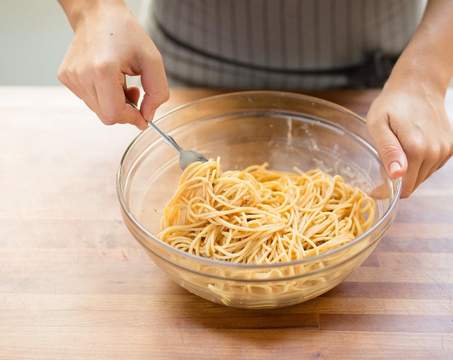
### Distance from the spaghetti at (262,213) to the glass mixing bowl at (241,150)? A rough figure will do. Don't use digits.
five inches

### Please compute the straight-line distance between the metal fork at (171,141) and the clear glass bowl rim at (241,264). A rough figure will do. Don't use digits.
six inches

### Taking depth into account, what's the distance between pixel (421,66) and pixel (62,204)? A rough figure will do. Don't use digits.
fifteen inches

### How far away from the viewer does the metal fork sit? A rough figure will do. Don't use digits.
twenty-seven inches

### Out of the clear glass bowl rim and the spaghetti, which is closer in?
the clear glass bowl rim

